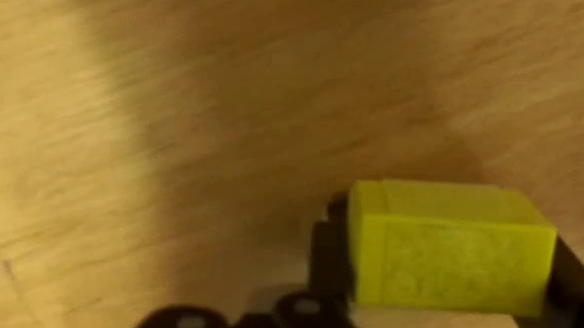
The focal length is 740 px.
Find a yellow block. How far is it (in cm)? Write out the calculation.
Location: (456, 265)
Edges: (349, 241), (553, 254)
Span in pixels = √((553 - 349)² + (254 - 241)²) = 204 px
True span ≈ 3.9 cm
Depth = focal length · true span / span in pixels = 740 · 3.9 / 204 = 14.1 cm
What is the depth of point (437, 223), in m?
0.139
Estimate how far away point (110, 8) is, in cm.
16.0
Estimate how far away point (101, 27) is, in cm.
16.1
